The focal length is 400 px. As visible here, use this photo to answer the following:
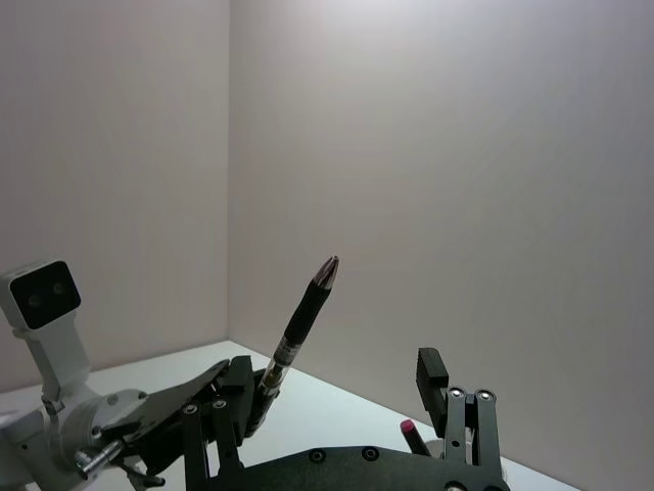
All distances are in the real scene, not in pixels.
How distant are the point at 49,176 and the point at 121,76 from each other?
222 millimetres

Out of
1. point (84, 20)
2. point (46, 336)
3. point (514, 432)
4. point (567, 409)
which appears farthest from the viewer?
point (84, 20)

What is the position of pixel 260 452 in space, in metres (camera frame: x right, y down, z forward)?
(-0.093, 0.300, 0.580)

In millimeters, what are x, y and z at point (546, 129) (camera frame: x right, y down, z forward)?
(289, -152, 520)

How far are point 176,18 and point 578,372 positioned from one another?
912mm

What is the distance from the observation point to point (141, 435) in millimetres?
266

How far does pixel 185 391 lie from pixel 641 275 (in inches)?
19.84

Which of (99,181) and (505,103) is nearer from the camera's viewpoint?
(505,103)

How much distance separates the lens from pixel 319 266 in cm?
79.5

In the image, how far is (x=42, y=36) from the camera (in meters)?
0.642

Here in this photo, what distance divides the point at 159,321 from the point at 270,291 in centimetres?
24.3

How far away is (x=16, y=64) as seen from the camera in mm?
625

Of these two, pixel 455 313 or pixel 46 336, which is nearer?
pixel 46 336

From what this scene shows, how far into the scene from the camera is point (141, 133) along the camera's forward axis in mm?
773

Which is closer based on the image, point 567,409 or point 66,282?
point 66,282

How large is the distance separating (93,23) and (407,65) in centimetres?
54.2

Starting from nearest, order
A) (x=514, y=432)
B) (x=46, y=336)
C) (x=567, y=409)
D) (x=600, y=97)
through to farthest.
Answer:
(x=46, y=336)
(x=600, y=97)
(x=567, y=409)
(x=514, y=432)

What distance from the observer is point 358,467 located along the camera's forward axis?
10.3 cm

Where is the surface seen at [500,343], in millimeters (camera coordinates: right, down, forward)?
(255, 141, 581)

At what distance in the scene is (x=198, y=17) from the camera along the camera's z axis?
81.8 cm

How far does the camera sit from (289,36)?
79.2cm

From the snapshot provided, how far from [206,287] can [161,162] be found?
11.72 inches

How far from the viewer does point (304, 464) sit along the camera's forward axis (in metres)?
0.104
